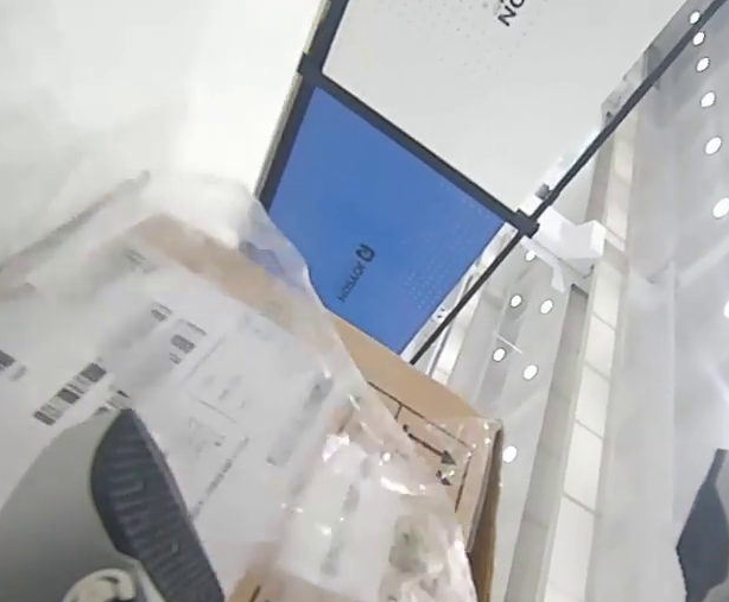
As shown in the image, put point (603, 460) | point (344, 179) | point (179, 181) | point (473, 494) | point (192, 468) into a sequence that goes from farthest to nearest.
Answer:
point (603, 460) → point (344, 179) → point (179, 181) → point (473, 494) → point (192, 468)

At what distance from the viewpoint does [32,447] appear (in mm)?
145

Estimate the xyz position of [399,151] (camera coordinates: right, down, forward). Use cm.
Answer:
(15.7, -63.4, 263.2)

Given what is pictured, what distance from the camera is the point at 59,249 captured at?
0.19 metres

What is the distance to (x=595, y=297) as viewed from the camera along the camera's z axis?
5954 mm

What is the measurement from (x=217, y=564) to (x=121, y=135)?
14.0 centimetres

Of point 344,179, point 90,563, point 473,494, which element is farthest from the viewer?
point 344,179

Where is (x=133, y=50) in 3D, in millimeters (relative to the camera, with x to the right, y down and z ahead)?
(-66, -71, 186)

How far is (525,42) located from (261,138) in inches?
85.99

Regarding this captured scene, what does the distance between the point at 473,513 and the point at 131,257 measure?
0.476 ft

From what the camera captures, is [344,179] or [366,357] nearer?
[366,357]

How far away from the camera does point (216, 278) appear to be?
0.21 m

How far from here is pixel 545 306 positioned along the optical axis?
20.523ft

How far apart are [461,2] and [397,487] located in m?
2.38

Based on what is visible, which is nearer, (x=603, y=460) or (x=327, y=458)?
(x=327, y=458)

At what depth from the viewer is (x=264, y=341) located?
202 millimetres

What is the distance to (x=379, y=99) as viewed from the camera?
2.57m

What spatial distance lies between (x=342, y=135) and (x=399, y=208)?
1.294 feet

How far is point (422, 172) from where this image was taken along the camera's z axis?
265.5cm

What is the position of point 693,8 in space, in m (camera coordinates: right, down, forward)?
(1.126, -1.009, 2.037)

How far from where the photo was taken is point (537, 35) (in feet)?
7.27

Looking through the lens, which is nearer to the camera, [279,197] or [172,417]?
[172,417]

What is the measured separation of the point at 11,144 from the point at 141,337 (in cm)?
5.8
